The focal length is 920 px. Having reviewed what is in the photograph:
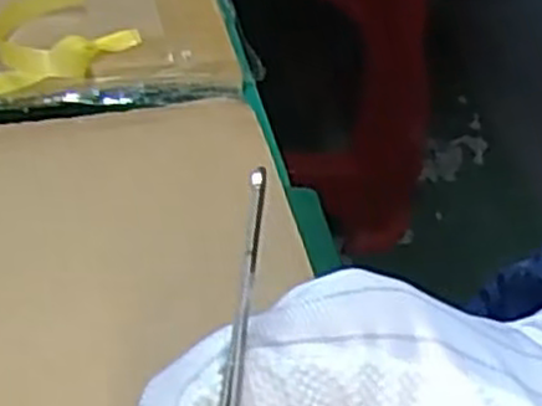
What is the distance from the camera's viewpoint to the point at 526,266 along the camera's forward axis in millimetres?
416

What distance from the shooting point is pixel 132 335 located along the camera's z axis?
249 mm

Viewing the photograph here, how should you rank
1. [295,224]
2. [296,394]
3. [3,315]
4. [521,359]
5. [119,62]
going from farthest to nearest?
[119,62]
[295,224]
[3,315]
[521,359]
[296,394]

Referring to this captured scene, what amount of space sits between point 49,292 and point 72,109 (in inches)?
2.77

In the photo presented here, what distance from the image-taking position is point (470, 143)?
1249 mm

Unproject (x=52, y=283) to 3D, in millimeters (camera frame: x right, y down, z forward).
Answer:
(-61, 22, 257)

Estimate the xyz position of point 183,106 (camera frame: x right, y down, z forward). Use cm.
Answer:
(-2.9, -3.2, 30.6)

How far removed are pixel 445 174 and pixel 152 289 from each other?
991 millimetres

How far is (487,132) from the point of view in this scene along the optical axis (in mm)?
1255

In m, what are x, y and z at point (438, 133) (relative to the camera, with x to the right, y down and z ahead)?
(0.228, -0.095, 1.250)

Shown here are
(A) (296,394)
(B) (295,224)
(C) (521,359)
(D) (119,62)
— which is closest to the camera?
(A) (296,394)

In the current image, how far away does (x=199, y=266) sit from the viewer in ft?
0.88

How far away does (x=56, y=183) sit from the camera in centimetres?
27.9

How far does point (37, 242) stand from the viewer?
26.5cm

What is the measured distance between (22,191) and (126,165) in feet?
0.10

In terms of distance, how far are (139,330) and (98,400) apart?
24 millimetres

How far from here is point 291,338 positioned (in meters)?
0.16

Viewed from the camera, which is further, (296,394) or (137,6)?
(137,6)

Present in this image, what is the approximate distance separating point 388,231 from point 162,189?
0.85m

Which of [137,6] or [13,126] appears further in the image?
[137,6]

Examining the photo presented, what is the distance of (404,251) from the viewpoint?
1139 mm

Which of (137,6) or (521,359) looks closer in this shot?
(521,359)

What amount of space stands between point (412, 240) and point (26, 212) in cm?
91.7
